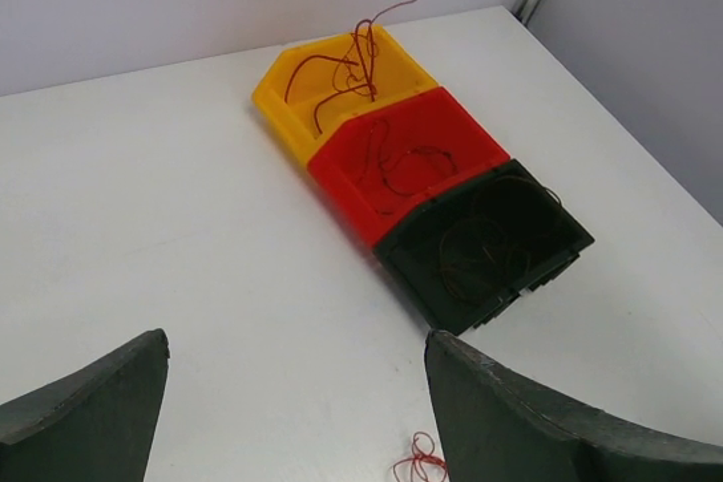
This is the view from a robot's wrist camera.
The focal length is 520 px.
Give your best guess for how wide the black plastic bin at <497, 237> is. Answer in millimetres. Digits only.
119
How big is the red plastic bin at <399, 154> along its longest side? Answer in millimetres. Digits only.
182
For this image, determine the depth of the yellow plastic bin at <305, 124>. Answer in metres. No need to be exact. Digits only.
0.63
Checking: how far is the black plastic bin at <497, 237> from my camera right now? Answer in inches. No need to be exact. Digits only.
23
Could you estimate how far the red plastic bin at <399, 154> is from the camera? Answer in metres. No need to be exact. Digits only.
0.62
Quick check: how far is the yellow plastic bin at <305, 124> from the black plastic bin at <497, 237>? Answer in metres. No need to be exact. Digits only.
0.26
